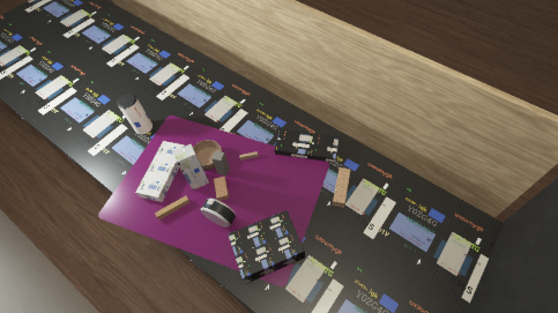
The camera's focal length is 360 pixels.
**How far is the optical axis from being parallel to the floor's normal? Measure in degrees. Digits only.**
32

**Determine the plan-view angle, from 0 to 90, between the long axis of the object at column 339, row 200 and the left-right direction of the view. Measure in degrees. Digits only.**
75

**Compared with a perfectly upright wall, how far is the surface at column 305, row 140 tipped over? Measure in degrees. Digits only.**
90

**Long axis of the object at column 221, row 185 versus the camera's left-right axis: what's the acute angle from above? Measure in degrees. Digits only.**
77

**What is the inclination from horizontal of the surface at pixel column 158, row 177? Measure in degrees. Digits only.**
0

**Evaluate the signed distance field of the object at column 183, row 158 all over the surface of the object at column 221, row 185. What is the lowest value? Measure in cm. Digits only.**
1.6

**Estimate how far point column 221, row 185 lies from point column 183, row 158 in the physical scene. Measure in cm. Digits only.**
14.7

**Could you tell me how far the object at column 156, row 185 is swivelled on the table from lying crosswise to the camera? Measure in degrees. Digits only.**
75

